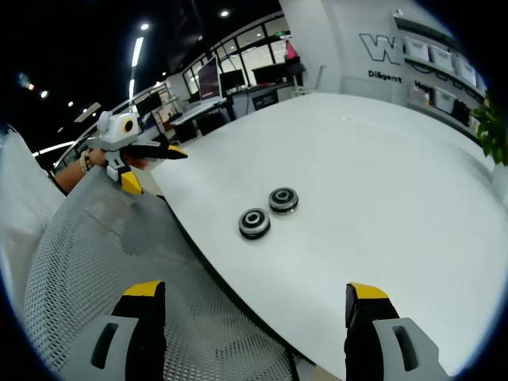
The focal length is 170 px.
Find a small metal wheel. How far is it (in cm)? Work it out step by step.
Pixel: (255, 220)
Edges: (239, 228), (268, 218)
Apparent size = √((268 − 239)² + (228 − 218)²) = 31 px
Actual size ≈ 4.0 cm
Distance from the camera = focal length × actual size ÷ apparent size = 170 × 4.0 ÷ 31 = 21.9 cm
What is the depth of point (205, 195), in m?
0.346
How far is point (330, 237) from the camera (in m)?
0.185
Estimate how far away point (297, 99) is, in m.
0.836
